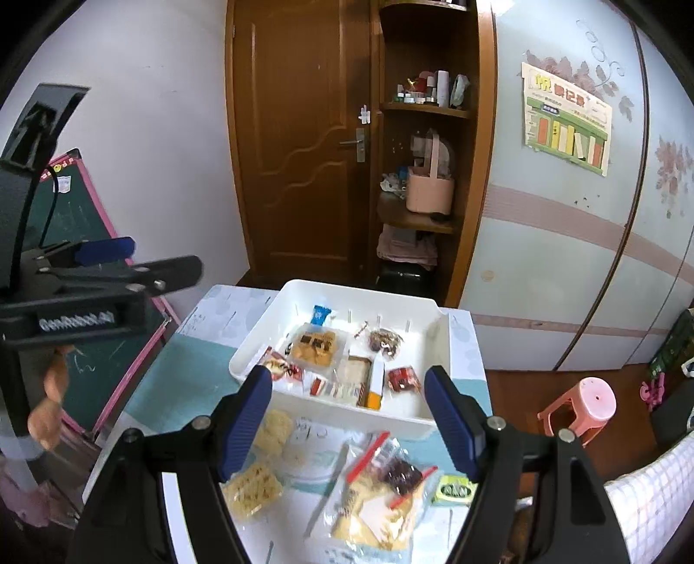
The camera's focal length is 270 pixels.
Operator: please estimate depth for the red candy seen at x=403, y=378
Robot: 40.3 cm.
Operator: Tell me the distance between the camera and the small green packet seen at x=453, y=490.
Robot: 26.3 cm.
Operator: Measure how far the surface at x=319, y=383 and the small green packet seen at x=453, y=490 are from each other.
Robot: 26.3 cm.
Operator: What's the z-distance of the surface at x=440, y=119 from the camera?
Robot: 91.0 cm.
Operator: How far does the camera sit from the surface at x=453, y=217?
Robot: 88.7 cm.
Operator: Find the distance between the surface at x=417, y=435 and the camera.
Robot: 32.4 cm.
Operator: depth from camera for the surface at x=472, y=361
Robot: 46.2 cm.
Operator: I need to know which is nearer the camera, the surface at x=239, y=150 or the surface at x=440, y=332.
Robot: The surface at x=440, y=332.
